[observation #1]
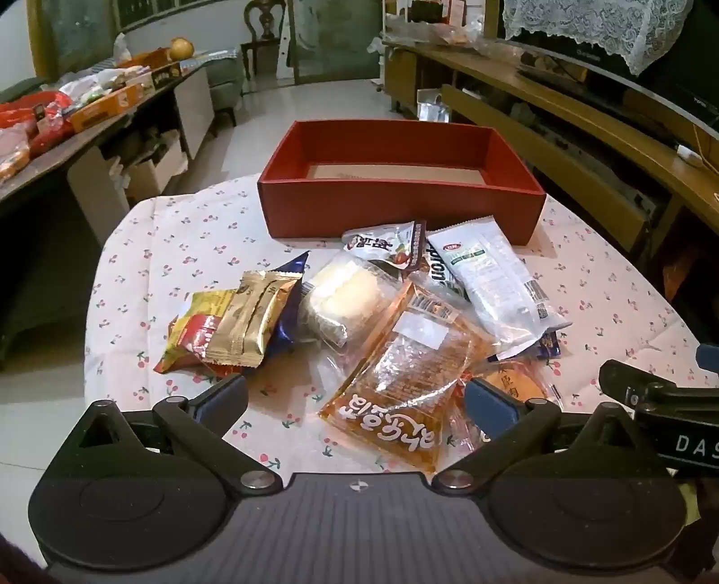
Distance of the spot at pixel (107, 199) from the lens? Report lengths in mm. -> 428 millimetres.
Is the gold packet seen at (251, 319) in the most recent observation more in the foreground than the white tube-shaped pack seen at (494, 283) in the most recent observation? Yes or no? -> Yes.
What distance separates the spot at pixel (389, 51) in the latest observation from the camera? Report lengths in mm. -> 1243 millimetres.
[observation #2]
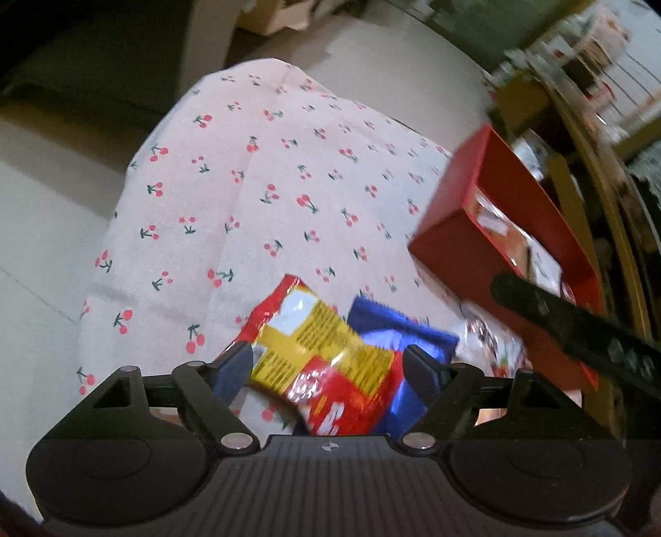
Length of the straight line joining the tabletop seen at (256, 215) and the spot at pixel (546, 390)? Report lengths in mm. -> 192 millimetres.
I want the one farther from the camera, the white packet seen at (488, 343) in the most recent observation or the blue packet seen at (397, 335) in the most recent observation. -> The white packet.
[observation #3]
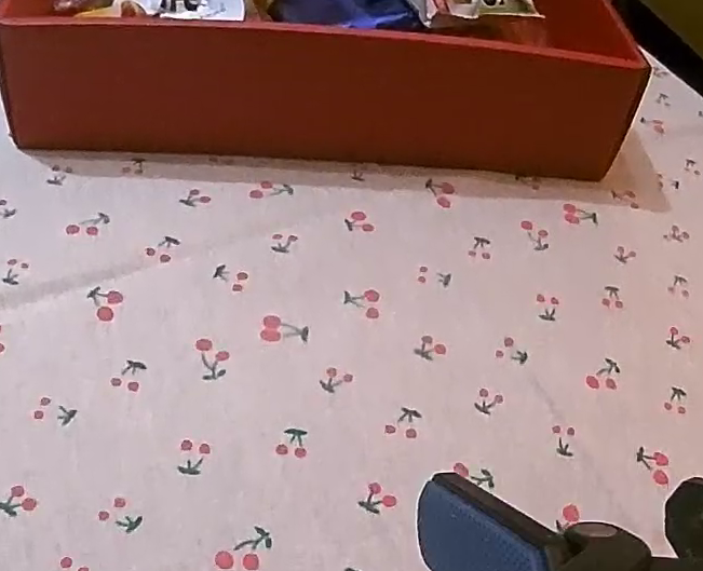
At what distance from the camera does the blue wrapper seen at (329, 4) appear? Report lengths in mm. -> 406 millimetres.
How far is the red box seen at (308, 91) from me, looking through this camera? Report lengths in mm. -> 331 millimetres.
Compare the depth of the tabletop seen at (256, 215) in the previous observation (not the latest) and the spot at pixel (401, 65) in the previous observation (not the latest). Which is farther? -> The spot at pixel (401, 65) in the previous observation (not the latest).
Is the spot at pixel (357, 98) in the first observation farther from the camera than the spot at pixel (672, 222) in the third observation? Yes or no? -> Yes.
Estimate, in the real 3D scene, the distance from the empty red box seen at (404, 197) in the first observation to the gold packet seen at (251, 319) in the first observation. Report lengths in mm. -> 181 millimetres.
